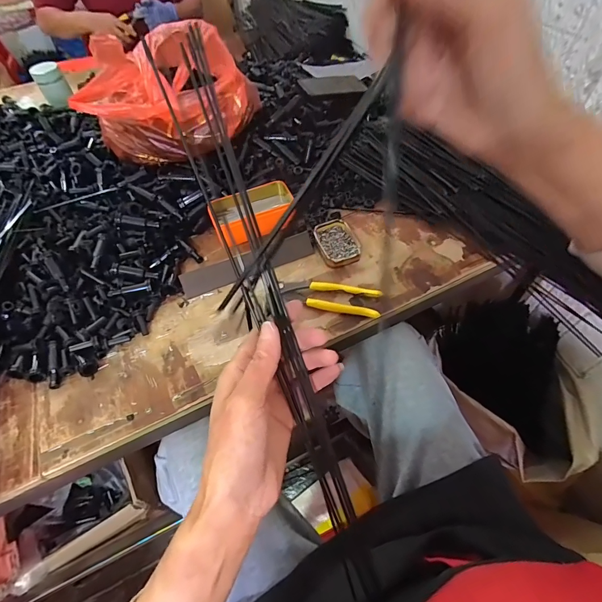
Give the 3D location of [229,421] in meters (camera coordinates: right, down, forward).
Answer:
(-0.046, 0.078, 0.230)

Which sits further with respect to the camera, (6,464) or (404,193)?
(404,193)

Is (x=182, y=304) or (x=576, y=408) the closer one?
(x=182, y=304)

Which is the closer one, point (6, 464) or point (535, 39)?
point (535, 39)

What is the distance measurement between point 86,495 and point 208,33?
102.2 cm

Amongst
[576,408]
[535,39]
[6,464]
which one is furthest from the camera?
[576,408]

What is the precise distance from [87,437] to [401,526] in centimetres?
41.8

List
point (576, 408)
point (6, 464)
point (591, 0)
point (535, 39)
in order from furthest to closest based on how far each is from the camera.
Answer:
point (576, 408), point (591, 0), point (6, 464), point (535, 39)

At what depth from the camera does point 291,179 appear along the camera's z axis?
66.4cm

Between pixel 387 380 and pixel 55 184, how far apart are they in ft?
2.167

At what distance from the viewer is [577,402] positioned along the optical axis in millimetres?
717

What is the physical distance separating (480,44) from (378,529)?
20.30 inches

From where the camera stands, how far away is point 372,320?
0.513m

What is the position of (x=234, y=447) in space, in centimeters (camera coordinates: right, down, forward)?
(-4.2, 9.2, 22.3)

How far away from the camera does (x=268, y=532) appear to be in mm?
453

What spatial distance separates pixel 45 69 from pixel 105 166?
1.332ft

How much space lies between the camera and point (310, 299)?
53.3 cm

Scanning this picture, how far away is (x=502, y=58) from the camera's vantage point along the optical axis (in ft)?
0.586

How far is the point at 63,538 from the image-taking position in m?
0.851

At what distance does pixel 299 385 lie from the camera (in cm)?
30.1

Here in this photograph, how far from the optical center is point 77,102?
0.538 metres

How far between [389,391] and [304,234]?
27.8 cm

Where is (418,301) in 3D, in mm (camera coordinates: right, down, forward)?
(173, 0, 526)
